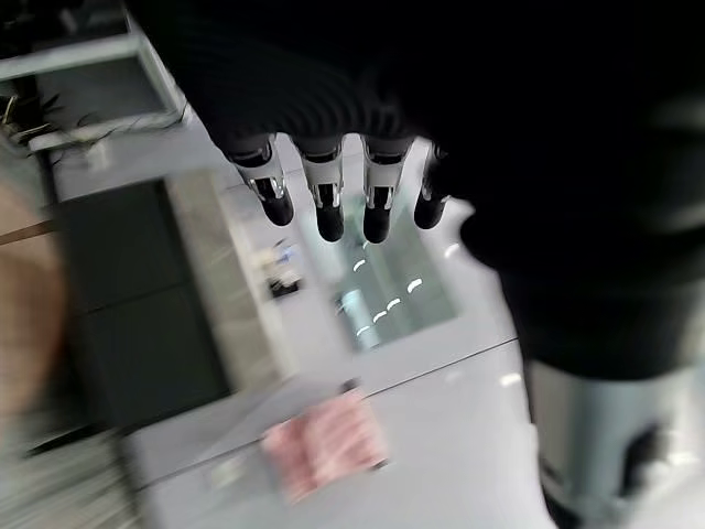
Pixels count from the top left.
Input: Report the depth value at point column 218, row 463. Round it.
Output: Roughly 117 centimetres
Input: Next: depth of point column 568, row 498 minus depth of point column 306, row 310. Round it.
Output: Roughly -121 centimetres
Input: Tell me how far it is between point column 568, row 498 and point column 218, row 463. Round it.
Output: Roughly 132 centimetres
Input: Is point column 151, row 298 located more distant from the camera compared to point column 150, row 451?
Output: No
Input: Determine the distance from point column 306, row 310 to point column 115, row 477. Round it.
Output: Roughly 82 centimetres
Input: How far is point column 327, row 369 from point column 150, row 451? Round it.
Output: Roughly 64 centimetres
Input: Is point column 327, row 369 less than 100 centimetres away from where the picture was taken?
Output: No
